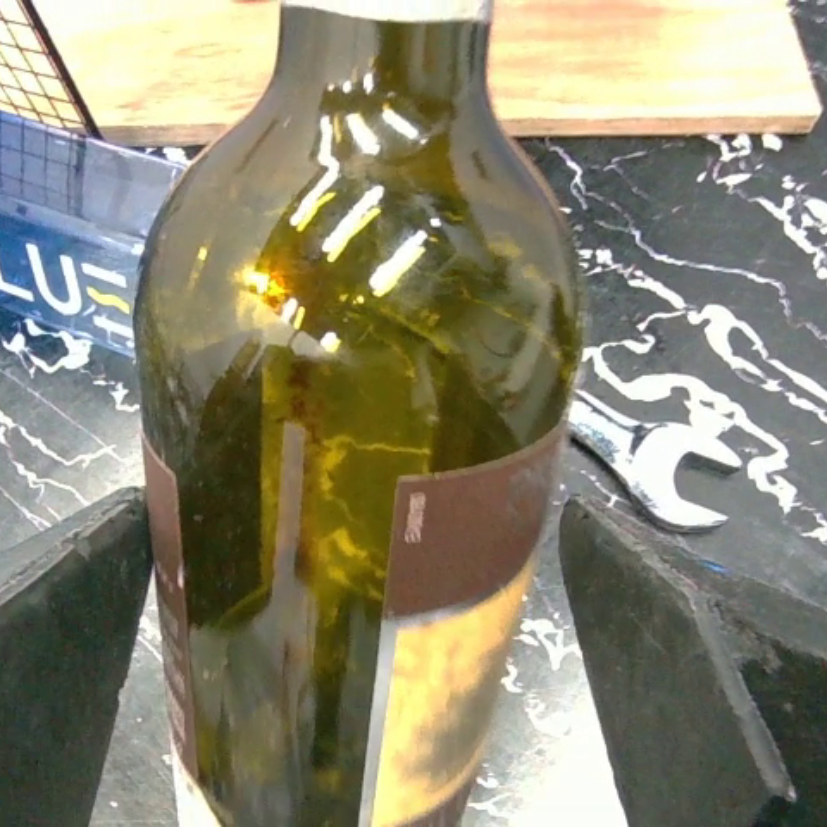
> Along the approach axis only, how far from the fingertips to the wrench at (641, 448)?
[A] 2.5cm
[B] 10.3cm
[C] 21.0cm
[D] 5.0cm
B
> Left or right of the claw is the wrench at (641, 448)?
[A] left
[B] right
B
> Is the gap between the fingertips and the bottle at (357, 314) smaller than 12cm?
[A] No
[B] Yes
B
